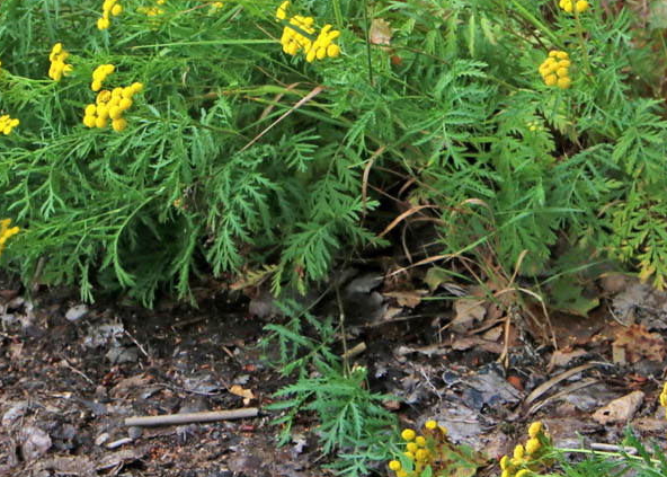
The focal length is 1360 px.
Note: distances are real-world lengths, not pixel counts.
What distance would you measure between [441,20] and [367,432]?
0.99m

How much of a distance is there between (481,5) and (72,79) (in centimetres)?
96

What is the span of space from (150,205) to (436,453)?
0.96m

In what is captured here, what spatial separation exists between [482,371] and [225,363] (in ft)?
2.07

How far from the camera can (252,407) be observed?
10.6 feet

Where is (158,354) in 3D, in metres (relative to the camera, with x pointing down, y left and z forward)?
(0.28, 0.43, 3.42)

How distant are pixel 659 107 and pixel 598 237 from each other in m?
0.40

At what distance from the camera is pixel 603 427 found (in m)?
3.01

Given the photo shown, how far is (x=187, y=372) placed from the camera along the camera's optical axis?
3358 millimetres

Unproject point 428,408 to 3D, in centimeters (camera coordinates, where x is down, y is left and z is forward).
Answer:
(39, -22, 319)

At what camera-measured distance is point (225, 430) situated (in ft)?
10.5

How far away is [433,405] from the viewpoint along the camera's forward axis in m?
3.19

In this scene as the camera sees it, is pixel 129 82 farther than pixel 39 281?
No

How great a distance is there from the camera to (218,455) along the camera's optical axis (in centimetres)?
312

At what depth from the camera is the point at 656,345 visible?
3.20m

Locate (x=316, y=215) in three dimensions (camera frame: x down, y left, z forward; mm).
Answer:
(-53, 40, 3148)

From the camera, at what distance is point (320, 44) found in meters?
2.66

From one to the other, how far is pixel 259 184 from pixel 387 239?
0.47 metres

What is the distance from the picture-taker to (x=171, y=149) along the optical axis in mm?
2959
